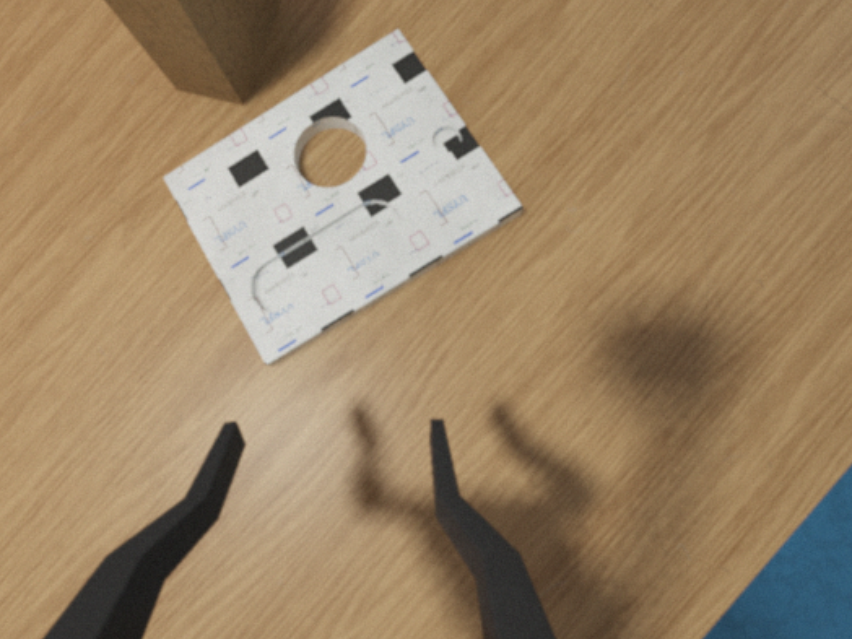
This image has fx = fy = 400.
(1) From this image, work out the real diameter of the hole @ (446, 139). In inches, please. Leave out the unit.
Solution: 0.6
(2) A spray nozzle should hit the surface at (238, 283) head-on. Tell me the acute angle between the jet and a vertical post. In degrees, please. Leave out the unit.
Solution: 0
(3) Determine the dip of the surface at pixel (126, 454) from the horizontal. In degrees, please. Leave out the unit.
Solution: 0
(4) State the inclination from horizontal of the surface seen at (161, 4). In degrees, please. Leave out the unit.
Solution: 90
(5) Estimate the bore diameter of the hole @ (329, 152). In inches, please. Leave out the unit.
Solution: 1.6
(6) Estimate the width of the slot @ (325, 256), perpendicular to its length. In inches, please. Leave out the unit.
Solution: 1.2
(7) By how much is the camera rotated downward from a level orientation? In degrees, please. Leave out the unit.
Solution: 78
